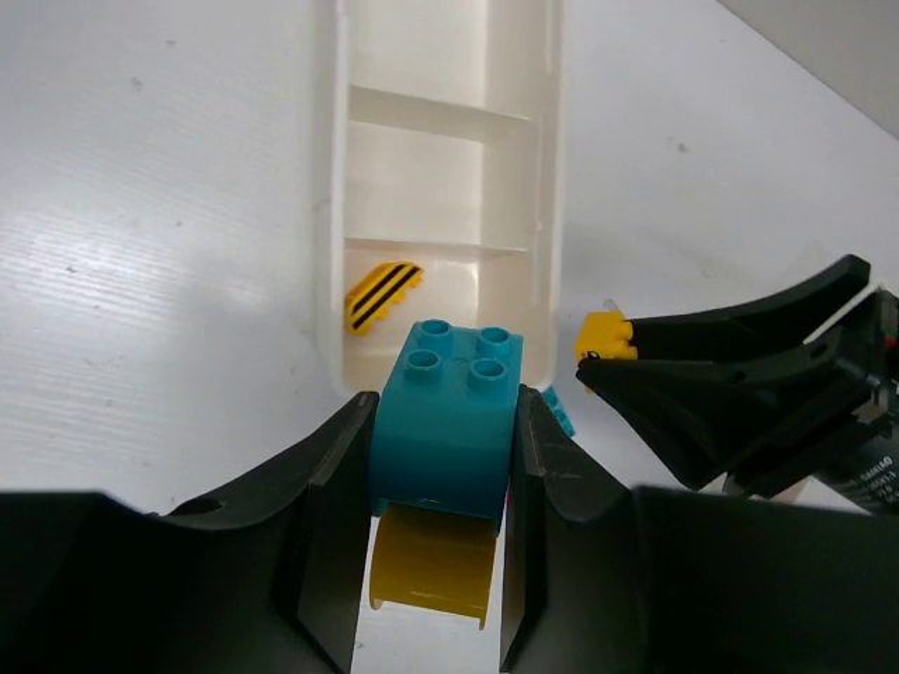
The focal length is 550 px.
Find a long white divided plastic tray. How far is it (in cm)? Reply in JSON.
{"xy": [479, 204], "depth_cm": 41.8}
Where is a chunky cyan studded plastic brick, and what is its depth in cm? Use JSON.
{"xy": [441, 441], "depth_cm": 12.1}
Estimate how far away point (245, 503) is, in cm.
7.4
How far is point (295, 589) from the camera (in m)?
0.070
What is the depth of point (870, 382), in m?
0.192
